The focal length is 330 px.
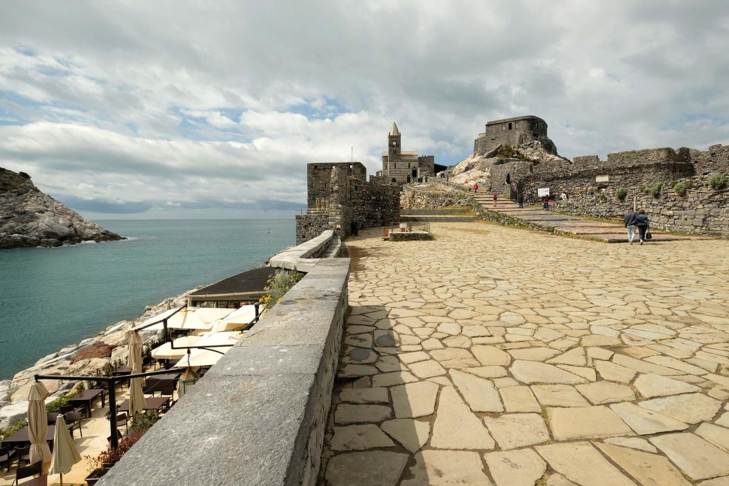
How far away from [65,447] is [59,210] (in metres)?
81.7

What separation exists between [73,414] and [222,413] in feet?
27.8

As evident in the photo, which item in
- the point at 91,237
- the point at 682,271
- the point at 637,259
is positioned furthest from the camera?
the point at 91,237

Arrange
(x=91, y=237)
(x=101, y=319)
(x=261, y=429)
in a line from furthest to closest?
(x=91, y=237), (x=101, y=319), (x=261, y=429)

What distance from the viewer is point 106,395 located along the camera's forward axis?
9.14m

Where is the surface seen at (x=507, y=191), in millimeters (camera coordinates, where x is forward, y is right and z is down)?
(32694, 14167, -5125)

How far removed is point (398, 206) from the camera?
24.5m

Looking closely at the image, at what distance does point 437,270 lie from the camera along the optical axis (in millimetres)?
8398

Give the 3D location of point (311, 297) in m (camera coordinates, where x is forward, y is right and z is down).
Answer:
(3.60, -0.57, 0.59)

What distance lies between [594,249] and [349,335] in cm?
1136

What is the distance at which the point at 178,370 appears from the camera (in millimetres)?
5268

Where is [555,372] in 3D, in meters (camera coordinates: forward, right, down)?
(3.41, 1.96, 1.32)

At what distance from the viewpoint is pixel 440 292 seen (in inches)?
248

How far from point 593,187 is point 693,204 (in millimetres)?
7349

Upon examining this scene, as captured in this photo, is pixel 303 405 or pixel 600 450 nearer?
pixel 303 405

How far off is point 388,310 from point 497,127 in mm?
55443

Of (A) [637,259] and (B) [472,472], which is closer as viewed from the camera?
(B) [472,472]

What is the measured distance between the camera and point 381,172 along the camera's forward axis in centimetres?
7362

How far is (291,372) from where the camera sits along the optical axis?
195cm

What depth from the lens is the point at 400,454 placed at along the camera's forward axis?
2.38 meters

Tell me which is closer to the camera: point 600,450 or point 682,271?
point 600,450

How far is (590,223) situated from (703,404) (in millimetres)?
19413

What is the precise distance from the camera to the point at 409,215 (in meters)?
28.3
